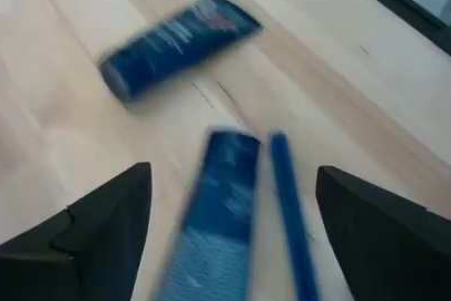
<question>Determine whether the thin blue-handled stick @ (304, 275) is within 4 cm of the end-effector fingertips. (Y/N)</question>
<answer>N</answer>
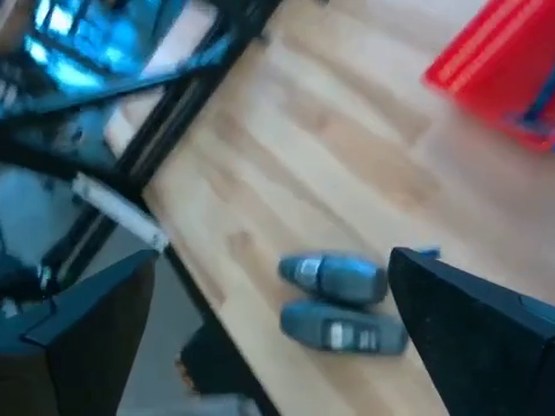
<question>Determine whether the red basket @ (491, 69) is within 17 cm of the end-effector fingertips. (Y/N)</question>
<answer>N</answer>
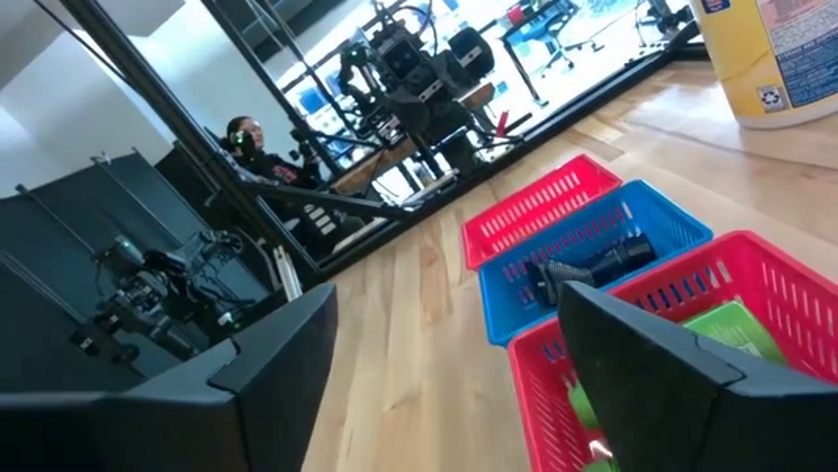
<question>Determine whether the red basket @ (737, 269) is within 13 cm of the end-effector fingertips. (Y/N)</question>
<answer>N</answer>
